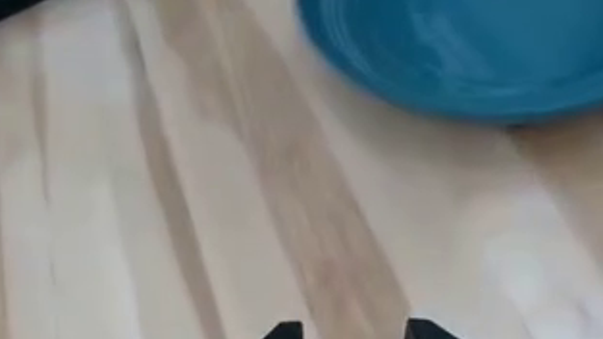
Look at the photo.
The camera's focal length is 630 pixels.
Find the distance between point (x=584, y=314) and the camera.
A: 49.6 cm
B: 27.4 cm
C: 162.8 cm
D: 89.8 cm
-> B
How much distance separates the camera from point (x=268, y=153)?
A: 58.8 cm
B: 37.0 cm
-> B
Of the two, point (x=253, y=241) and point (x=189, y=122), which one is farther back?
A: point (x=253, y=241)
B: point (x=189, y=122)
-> B
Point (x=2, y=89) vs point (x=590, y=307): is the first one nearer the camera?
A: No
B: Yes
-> A
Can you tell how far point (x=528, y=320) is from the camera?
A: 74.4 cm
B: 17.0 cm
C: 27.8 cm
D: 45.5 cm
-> C
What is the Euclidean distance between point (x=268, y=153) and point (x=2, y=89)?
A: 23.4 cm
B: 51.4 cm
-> A
